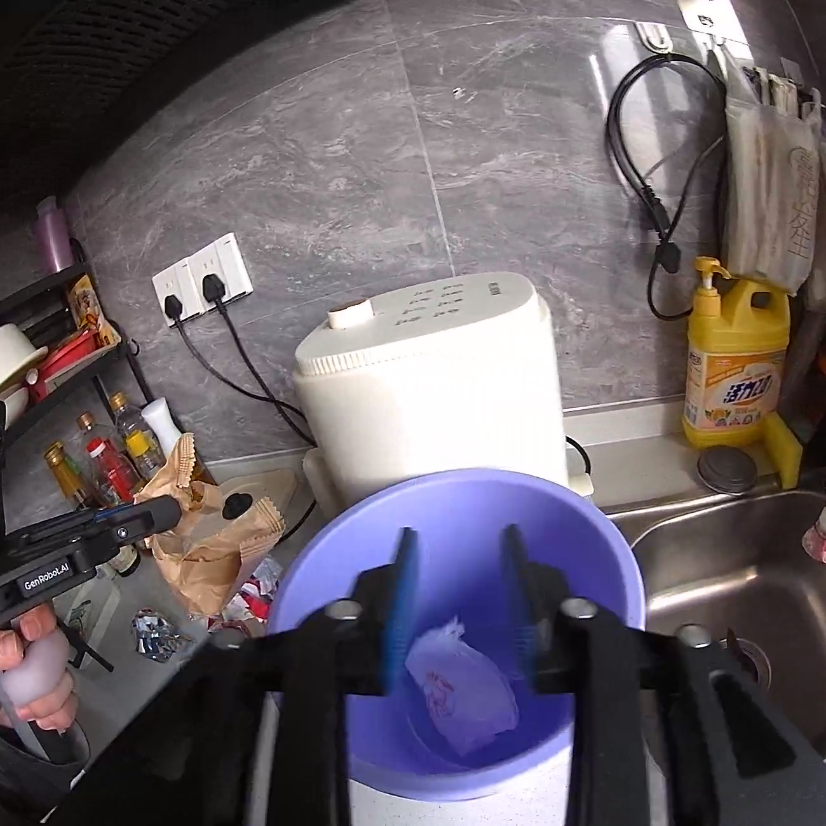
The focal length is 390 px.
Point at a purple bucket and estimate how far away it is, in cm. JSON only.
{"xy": [458, 511], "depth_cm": 26.0}
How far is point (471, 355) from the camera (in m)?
0.23
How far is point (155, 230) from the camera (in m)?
0.38
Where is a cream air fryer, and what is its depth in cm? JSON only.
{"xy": [430, 377], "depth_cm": 23.3}
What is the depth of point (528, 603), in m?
0.08
